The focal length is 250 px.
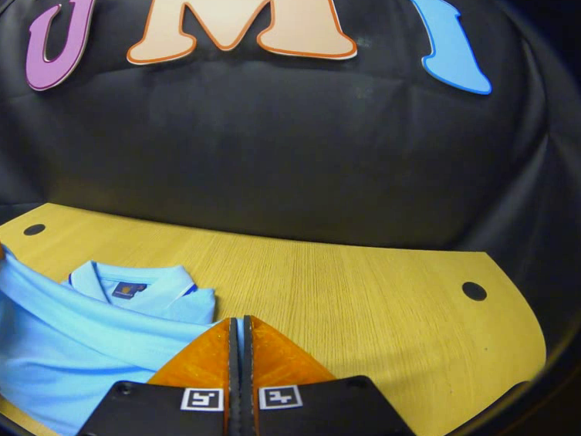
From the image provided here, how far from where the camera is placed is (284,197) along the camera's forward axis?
0.40m

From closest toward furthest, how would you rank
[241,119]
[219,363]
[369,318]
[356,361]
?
[219,363] < [356,361] < [369,318] < [241,119]

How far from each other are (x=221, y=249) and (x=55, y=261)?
284mm

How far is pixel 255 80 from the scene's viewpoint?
0.31m

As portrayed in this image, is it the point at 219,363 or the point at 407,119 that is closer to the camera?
the point at 219,363

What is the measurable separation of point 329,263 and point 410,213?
0.20m

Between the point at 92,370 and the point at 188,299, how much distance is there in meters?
0.15

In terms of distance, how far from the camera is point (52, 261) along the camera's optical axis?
0.24 meters

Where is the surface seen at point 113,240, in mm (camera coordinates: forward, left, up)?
(343, 300, -47)

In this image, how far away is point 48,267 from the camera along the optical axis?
0.751 ft

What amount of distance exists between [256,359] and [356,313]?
0.741 ft

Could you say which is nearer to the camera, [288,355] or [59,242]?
[288,355]

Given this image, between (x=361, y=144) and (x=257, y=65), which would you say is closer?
(x=257, y=65)

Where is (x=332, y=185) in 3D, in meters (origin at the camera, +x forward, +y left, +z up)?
(0.397, -0.069, 0.059)

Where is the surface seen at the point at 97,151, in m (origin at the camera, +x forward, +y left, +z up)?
(0.329, 0.341, 0.138)

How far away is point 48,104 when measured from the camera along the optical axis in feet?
0.83

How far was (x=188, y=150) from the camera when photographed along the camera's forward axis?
35.1 cm

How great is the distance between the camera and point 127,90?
0.28 meters

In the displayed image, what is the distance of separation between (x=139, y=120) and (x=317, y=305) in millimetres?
411

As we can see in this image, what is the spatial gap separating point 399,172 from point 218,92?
1.065ft

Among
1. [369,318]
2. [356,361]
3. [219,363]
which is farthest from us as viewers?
[369,318]

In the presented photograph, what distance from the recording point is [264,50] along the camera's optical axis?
285 mm

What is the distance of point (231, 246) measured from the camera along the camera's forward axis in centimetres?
39.4
